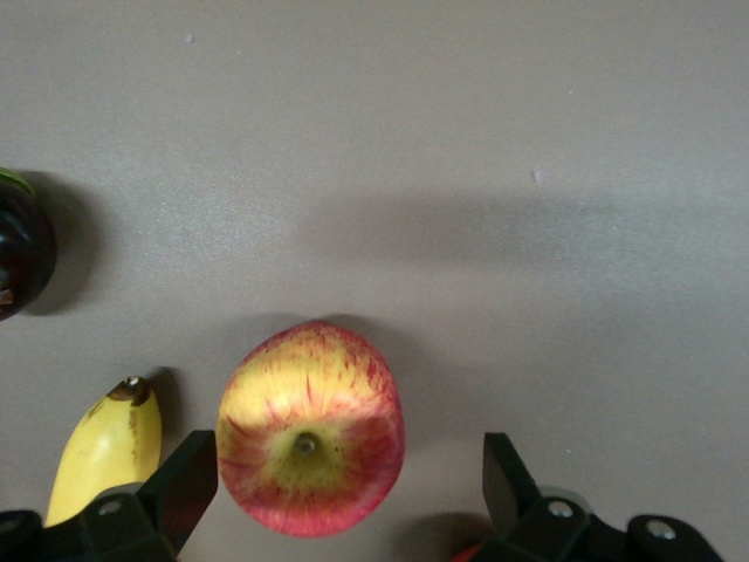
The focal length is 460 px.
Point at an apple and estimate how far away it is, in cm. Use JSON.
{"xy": [310, 429], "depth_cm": 15.2}
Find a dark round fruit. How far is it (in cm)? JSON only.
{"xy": [18, 252], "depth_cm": 16.6}
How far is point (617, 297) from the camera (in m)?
0.214
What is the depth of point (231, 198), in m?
0.201
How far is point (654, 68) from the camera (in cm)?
20.1
